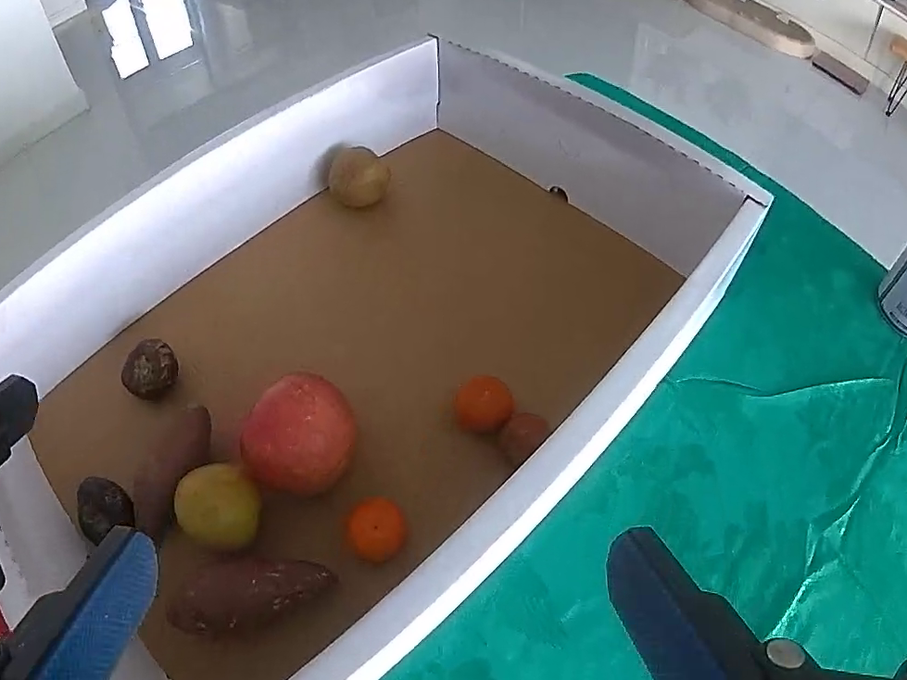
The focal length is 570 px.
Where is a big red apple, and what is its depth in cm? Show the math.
Position in the image: (296, 434)
Endpoints: (262, 486), (338, 389)
Apparent span = sqrt((338 - 262)^2 + (486 - 389)^2) = 123 px
Physical span: about 6.2 cm
Distance = focal length * physical span / apparent span = 570 * 6.2 / 123 = 28.7 cm
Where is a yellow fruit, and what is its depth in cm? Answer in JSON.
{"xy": [216, 504], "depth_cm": 27.0}
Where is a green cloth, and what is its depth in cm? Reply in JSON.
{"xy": [786, 569], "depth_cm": 25.4}
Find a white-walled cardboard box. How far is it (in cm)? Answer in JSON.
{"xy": [637, 373], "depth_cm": 22.3}
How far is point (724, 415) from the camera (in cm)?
30.9
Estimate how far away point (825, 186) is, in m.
1.194
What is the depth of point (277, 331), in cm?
37.1
